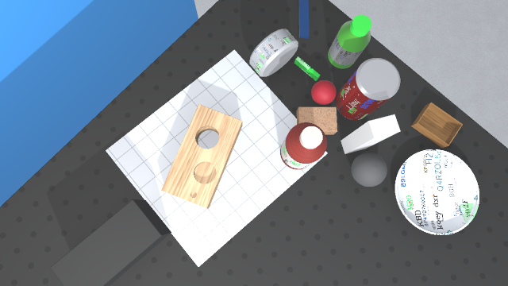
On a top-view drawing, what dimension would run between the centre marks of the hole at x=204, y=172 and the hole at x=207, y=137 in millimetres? 59
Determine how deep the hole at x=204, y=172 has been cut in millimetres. 8
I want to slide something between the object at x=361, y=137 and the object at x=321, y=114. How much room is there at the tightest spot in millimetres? 16
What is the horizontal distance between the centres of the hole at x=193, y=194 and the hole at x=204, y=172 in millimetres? 39
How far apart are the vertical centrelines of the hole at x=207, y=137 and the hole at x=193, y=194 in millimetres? 96
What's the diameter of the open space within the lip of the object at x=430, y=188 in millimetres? 137
